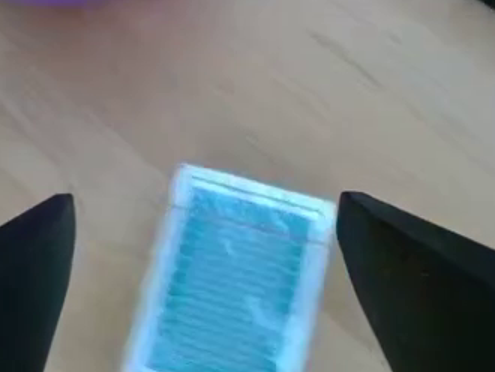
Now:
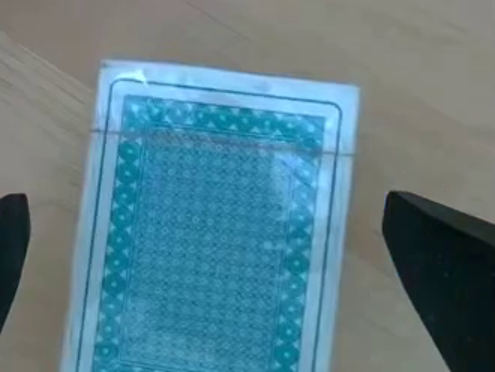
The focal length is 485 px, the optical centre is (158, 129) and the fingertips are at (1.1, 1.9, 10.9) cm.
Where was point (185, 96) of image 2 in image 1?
[229, 193]
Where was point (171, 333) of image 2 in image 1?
[197, 350]
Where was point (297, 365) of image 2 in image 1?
out of view
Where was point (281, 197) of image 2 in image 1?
[280, 266]
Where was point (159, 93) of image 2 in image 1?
[214, 189]
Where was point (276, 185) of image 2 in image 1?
[278, 257]
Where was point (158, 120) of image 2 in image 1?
[211, 205]
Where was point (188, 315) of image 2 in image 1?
[209, 340]
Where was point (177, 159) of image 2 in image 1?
[220, 231]
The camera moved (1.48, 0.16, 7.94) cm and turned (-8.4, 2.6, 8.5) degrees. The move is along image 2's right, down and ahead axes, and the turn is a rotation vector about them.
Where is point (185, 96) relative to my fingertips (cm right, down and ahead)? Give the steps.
In image 1: (229, 193)
Lens distortion: small
Without the rotation = (229, 193) rotated by (8.4, -2.6, -8.5) degrees = (210, 112)
Disparity in x = 210 - 185 = 25 px
Pixels from centre = 210 - 158 = 52 px
Depth = (focal length × move right - pixels from centre × move ahead) / disparity = (485 × 1.48 - 52 × 7.94) / 25 = (717.8 - 412.88) / 25 = 304.92 / 25 = 12.2 cm
Right of the camera = (x - centre x) × depth / focal length = (185 - 158) × 12.2 / 485 = 0.7 cm
Down from the camera = (y - centre y) × depth / focal length = (96 - 129) × 12.2 / 485 = -0.8 cm
From the fingertips = (right, down, depth) - fingertips = (0.7, -0.8, 12.2) - (1.1, 1.9, 10.9) = (-0.4, -2.7, 1.3) cm
Would the fingertips close on that exact spot? no
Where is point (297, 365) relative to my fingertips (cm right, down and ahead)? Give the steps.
In image 1: out of view, so can't triangulate
Estimated depth ≈ 11.9 cm
Right of the camera = (x - centre x) × depth / focal length = (297 - 158) × 11.9 / 485 = 3.4 cm
Down from the camera = (y - centre y) × depth / focal length = (365 - 129) × 11.9 / 485 = 5.8 cm
From the fingertips = (right, down, depth) - fingertips = (3.4, 5.8, 11.9) - (1.1, 1.9, 10.9) = (2.3, 3.9, 1.0) cm
Would the fingertips close on that exact spot? no
